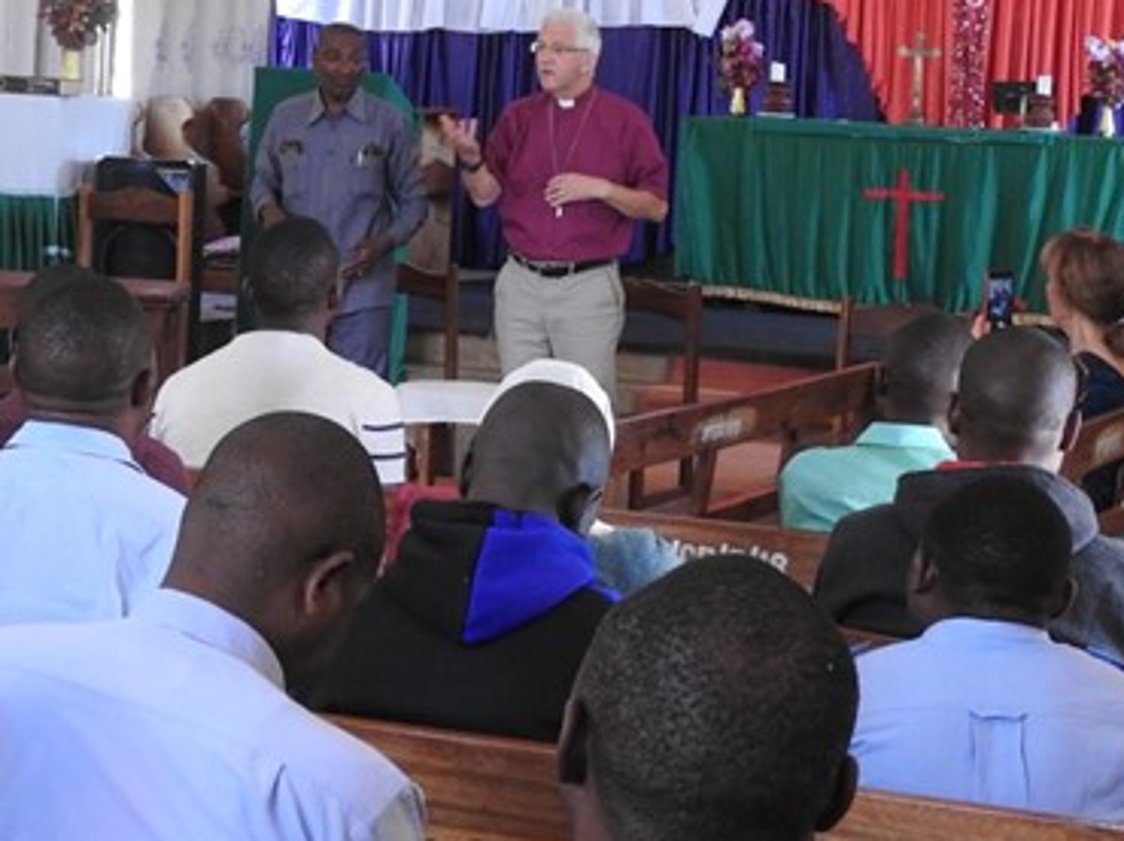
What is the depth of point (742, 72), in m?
11.398
